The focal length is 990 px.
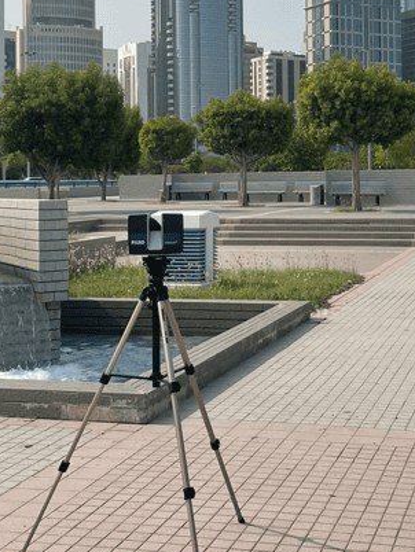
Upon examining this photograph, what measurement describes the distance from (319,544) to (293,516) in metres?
0.41

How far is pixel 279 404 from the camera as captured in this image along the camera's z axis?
7719 mm

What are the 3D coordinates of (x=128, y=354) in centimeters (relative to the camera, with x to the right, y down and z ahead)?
(-84, 83, 1100)

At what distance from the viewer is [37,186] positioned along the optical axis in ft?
170

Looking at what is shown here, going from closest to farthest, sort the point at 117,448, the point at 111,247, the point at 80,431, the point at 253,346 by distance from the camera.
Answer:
1. the point at 80,431
2. the point at 117,448
3. the point at 253,346
4. the point at 111,247

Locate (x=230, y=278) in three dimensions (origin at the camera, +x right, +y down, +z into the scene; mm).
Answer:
(344, 19, 14979)

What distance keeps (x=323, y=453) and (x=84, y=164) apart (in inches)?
1187

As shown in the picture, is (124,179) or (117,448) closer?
(117,448)

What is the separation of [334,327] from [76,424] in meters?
4.75

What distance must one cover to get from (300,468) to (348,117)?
26.2 meters

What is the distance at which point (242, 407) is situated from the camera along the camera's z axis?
7.64 m

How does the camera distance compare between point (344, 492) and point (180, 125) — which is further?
point (180, 125)

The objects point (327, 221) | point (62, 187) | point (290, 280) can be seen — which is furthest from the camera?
point (62, 187)

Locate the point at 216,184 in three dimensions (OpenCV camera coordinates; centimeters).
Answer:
(41, -428, 4640)

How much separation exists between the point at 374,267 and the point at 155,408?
11780 millimetres

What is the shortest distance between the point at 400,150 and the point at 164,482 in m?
50.5

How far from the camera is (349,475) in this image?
5927mm

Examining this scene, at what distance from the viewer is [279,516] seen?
527 cm

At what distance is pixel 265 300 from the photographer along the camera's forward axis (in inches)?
486

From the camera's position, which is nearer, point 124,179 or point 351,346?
point 351,346

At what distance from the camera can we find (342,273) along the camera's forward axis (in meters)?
16.0

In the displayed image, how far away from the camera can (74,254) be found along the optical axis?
16.8m

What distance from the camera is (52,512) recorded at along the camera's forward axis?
545 centimetres
